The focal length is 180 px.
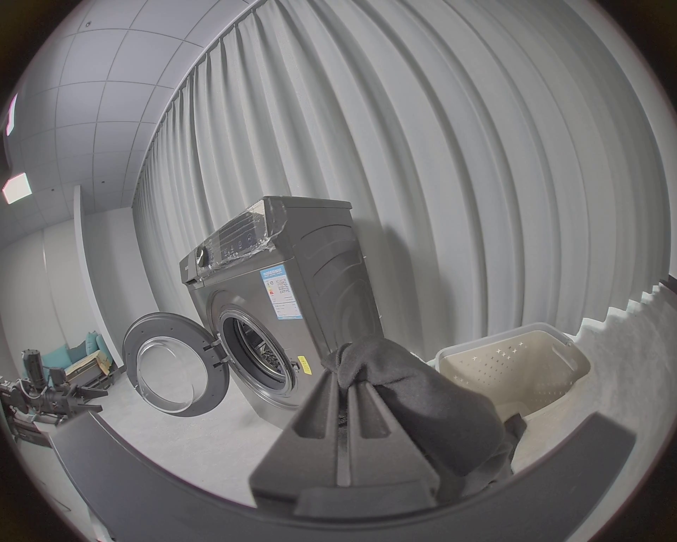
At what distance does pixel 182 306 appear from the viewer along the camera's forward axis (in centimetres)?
193.9

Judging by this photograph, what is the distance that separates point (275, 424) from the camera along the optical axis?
65.1 centimetres

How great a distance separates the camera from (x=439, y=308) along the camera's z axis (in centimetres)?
77.8

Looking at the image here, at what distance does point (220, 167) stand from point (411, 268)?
133.3 cm

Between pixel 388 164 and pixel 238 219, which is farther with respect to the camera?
pixel 388 164

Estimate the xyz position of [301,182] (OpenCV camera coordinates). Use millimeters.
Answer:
(-175, -415, 808)

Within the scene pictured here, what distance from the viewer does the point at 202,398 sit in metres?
0.53

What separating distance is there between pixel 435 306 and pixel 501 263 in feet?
1.12

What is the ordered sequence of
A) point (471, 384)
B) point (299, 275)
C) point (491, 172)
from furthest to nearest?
point (491, 172)
point (471, 384)
point (299, 275)

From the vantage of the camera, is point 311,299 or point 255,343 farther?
point 255,343

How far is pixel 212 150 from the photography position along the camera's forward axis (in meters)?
0.99

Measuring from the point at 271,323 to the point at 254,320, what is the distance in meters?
0.08

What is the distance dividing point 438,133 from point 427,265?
0.53 m

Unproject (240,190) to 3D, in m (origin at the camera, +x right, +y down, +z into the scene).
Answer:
(-0.629, -0.515, 1.034)

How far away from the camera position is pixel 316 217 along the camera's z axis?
42.9 centimetres

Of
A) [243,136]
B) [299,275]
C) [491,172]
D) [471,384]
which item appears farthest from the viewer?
[243,136]

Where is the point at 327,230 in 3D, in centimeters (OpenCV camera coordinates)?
(-2.9, -10.3, 46.7)

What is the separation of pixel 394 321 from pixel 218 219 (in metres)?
1.31

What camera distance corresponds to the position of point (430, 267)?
0.74 m

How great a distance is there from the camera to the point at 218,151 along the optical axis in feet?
3.23

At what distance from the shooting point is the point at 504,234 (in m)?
0.55

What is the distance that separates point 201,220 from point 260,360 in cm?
117.8

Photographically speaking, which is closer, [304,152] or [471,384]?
[471,384]
